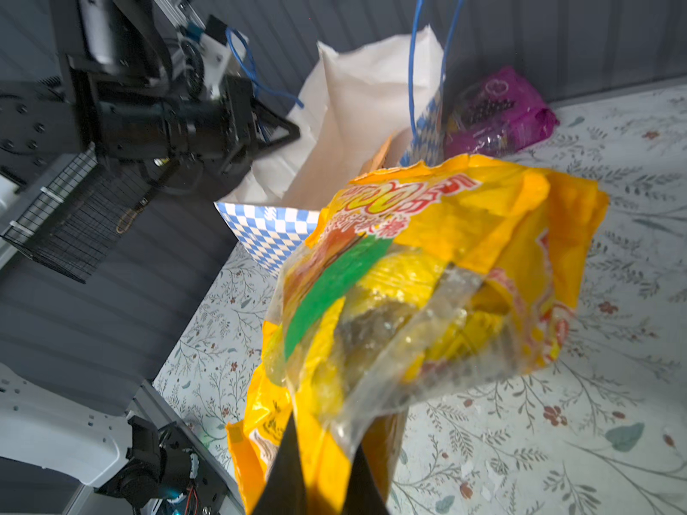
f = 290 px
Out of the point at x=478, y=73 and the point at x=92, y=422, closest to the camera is the point at x=92, y=422.
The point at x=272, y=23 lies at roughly 61.6 cm from the camera.
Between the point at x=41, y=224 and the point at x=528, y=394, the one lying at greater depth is the point at x=41, y=224.
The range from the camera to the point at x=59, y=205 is 51.8 cm.
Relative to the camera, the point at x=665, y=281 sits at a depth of 33.2 cm.
